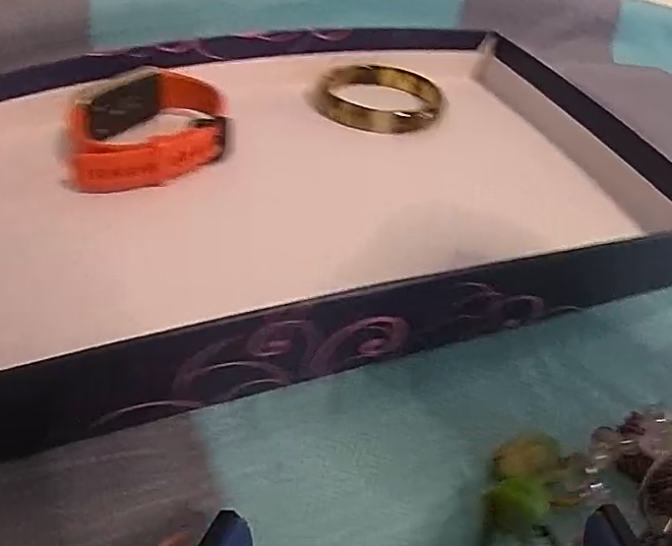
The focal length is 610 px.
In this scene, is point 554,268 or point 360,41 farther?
point 360,41

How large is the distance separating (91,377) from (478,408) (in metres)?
0.100

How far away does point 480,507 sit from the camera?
0.135 m

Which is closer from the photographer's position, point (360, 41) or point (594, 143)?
point (594, 143)

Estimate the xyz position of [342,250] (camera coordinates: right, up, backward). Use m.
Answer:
(0.002, 0.008, -0.202)

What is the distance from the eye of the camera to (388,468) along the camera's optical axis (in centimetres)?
14.3

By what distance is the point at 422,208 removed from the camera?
0.226 meters

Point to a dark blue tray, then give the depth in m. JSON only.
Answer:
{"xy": [311, 359], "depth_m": 0.154}

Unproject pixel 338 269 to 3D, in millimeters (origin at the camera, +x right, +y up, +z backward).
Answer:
(1, 1, -195)

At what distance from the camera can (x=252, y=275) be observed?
18.9 centimetres

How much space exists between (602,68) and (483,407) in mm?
331

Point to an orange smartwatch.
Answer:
(144, 138)

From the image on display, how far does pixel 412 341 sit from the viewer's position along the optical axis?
165 millimetres

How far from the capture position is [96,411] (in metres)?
0.135

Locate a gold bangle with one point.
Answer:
[378, 98]

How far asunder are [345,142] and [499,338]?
0.119 m

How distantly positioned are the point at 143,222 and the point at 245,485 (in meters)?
0.106

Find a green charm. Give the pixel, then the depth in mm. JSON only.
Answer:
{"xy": [514, 492], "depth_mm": 127}

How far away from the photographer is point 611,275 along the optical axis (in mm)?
184

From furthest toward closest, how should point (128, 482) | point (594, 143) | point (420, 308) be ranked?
point (594, 143) > point (420, 308) > point (128, 482)

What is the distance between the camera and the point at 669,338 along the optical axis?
187 millimetres

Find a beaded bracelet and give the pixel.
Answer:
(657,463)
